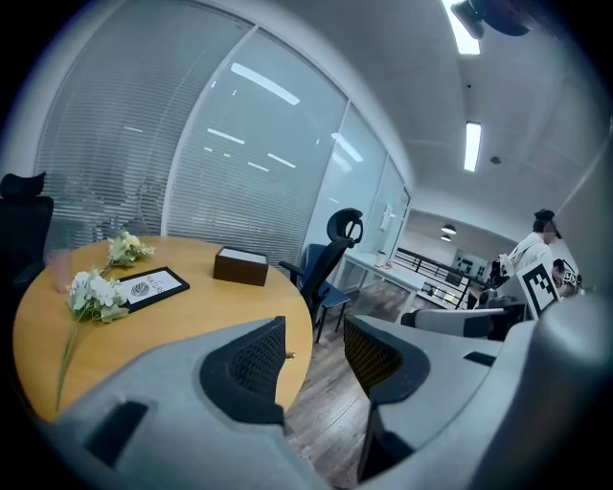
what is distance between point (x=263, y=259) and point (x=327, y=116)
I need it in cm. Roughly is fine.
I get 134 cm.
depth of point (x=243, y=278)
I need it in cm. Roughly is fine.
I'd estimate 51 cm.
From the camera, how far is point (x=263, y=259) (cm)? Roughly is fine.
It's about 57 cm away.
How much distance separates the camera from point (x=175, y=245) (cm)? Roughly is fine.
Approximately 58 cm.
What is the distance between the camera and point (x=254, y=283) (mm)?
Point (x=254, y=283) sits about 530 mm away.
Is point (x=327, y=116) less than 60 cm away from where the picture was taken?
No
